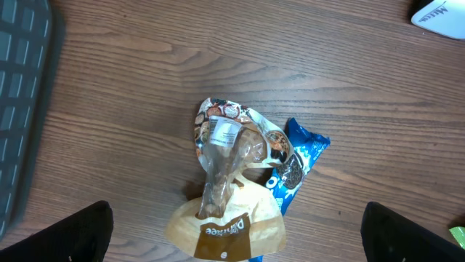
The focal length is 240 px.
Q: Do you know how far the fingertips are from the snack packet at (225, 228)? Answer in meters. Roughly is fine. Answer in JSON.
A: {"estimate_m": 0.21}
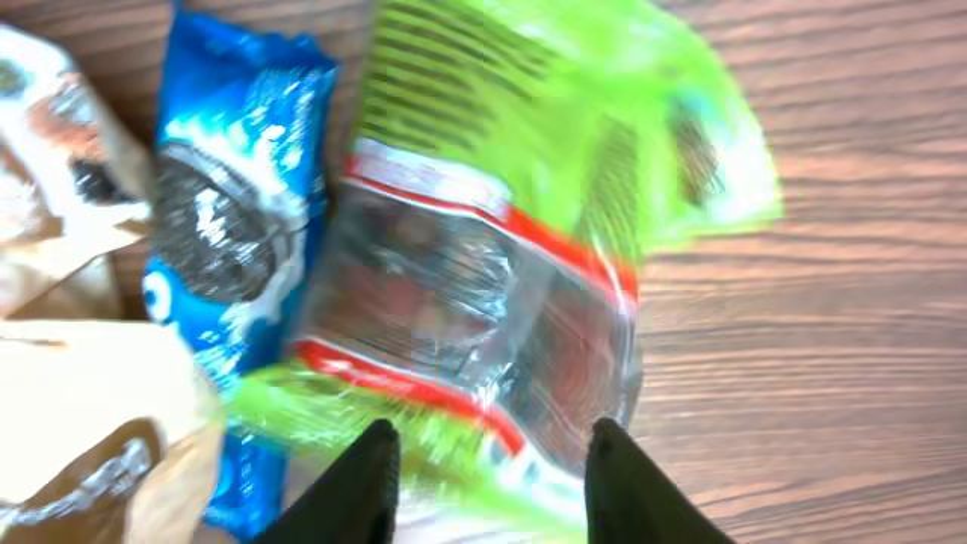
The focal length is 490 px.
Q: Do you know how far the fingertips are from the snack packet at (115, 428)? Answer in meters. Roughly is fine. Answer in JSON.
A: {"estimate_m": 0.14}
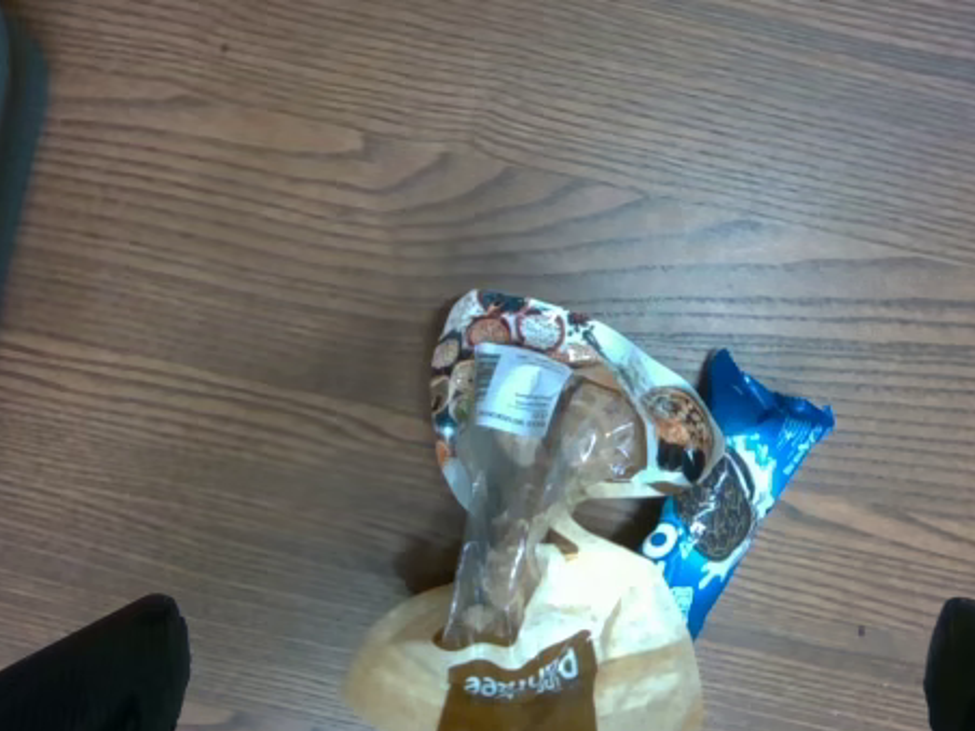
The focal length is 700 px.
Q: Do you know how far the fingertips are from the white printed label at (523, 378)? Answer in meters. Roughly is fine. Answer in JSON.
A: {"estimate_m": 0.20}
